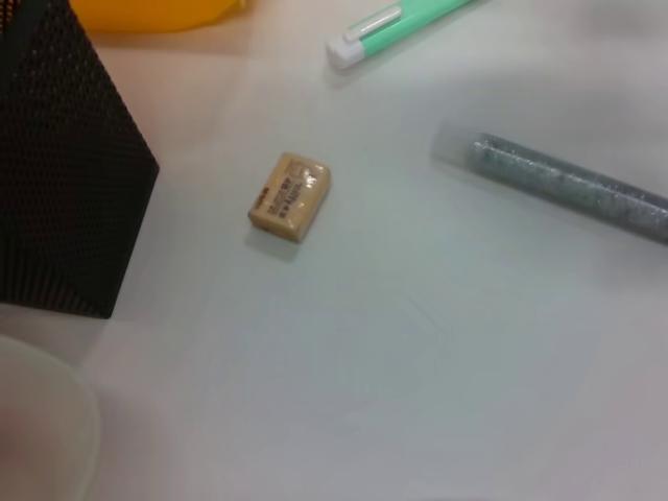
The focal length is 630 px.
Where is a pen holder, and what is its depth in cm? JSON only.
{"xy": [77, 164], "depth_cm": 20.9}
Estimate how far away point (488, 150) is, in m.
0.258
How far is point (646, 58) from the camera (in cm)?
28.7
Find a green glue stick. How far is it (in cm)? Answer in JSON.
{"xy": [398, 21], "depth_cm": 29.0}
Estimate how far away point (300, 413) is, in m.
0.230
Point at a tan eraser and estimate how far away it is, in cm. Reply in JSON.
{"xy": [286, 206], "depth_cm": 25.3}
